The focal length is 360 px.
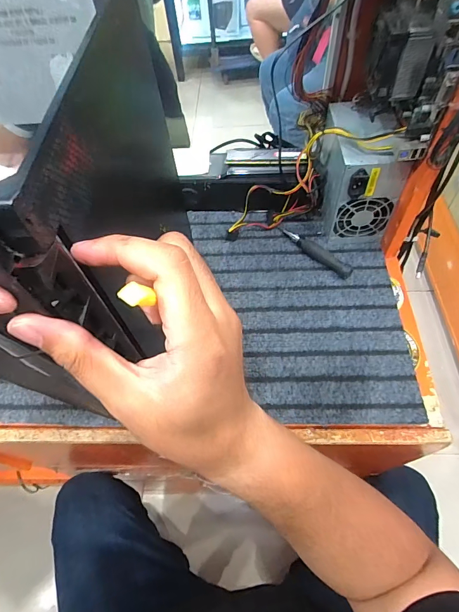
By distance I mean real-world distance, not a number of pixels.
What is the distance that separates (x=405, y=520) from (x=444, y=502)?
1009mm

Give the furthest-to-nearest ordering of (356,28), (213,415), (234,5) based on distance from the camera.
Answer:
(234,5), (356,28), (213,415)

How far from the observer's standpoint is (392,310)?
506 millimetres

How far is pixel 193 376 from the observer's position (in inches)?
6.33

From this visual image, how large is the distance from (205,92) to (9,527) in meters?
2.61

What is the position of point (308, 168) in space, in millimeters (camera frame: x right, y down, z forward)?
(118, -204, 531)

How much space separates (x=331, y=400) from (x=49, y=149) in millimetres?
398

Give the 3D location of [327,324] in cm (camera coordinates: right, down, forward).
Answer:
(13.7, 2.5, 50.0)

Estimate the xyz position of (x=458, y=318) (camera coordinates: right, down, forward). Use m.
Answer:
(0.756, 0.041, 1.176)

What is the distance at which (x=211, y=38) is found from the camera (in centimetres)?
221.3

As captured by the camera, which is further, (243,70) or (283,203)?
(243,70)

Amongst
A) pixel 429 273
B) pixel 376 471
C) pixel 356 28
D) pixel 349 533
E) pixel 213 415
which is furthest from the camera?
pixel 429 273

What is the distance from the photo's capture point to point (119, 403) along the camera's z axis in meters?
0.17

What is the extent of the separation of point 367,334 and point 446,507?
0.94 meters

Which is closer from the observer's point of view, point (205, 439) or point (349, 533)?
point (205, 439)

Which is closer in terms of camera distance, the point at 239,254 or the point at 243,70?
the point at 239,254

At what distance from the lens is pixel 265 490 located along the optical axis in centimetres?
21.6

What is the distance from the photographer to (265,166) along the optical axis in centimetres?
55.4

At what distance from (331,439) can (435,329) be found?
116.4 cm

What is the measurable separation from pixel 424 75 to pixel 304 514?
1.457ft

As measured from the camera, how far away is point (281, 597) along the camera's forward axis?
42.3 cm

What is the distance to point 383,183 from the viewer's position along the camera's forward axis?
1.543ft

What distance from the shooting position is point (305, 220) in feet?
1.99
